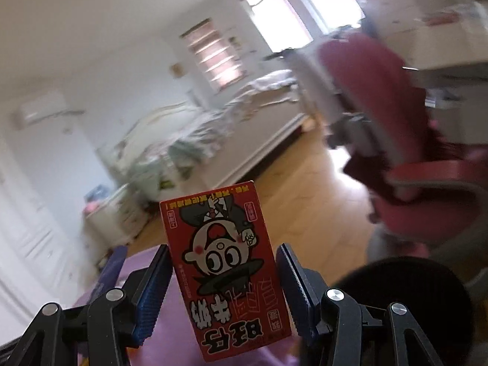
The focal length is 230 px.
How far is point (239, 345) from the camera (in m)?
0.10
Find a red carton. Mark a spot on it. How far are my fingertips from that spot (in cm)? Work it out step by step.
Where the fingertips would meet: at (223, 258), depth ~ 12.9 cm
Red carton: at (226, 269), depth ~ 11.2 cm
Ahead = object depth - fingertip depth = 11.2 - 12.9 = -1.7 cm
Right of the fingertips ~ 0.1 cm
Down from the fingertips ~ 0.1 cm
Distance = sqrt(ahead**2 + right**2 + down**2) = sqrt((-1.7)**2 + 0.1**2 + 0.1**2) = 1.7 cm
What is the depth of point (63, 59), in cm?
225.4
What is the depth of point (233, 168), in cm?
196.5
